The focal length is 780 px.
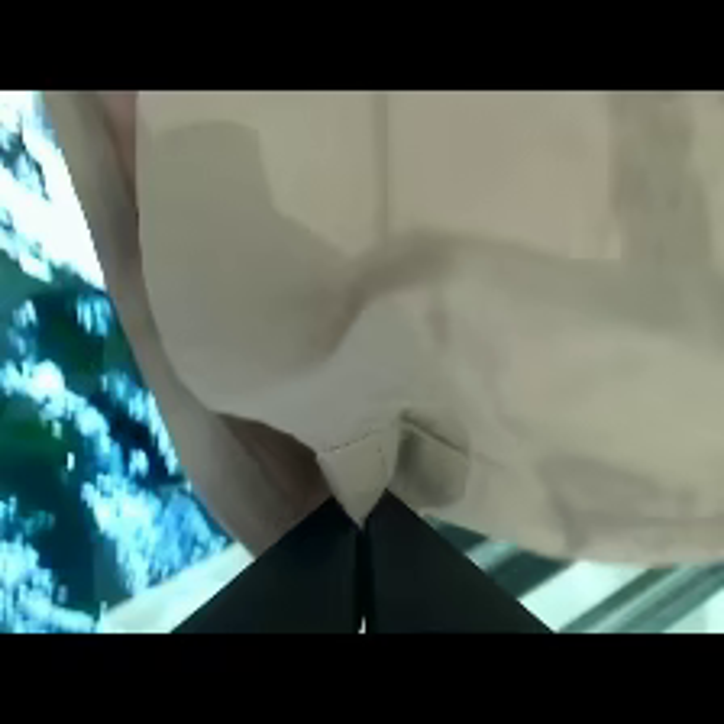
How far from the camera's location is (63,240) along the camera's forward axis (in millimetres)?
265

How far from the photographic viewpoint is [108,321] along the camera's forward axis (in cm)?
27.1

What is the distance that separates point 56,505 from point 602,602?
0.798 feet

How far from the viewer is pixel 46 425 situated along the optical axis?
0.27m

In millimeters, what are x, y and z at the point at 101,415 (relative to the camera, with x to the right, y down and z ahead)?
(-83, 14, 272)

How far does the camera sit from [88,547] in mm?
276

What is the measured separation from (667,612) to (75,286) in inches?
11.80

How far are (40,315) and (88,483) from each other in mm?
61

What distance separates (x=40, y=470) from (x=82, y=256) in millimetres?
75

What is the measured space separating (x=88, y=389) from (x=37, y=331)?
2.6cm

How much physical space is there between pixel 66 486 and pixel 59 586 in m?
0.04

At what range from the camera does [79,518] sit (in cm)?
27.4

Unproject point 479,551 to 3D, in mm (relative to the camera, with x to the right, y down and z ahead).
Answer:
(62, 77, 339)

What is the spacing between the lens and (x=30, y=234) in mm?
262

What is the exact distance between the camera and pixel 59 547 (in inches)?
10.75

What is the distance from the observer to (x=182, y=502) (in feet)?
0.93

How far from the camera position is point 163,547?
0.28 meters

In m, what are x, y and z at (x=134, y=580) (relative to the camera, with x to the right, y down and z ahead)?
(-0.074, 0.075, 0.281)
